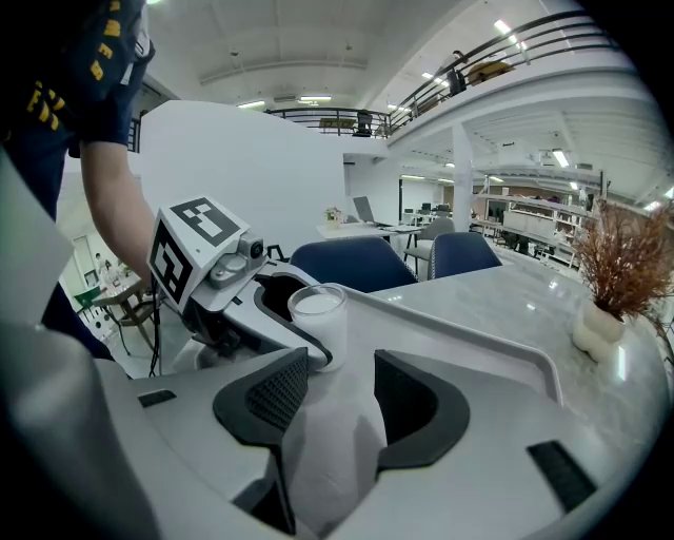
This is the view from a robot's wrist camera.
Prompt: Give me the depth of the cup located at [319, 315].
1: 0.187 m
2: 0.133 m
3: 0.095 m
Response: 2

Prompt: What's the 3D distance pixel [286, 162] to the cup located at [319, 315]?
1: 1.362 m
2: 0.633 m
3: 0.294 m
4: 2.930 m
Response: 4

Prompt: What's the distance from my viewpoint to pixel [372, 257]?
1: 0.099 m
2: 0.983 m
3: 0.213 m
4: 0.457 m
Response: 4

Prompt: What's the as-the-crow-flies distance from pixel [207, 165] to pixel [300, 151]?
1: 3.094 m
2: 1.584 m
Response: 2

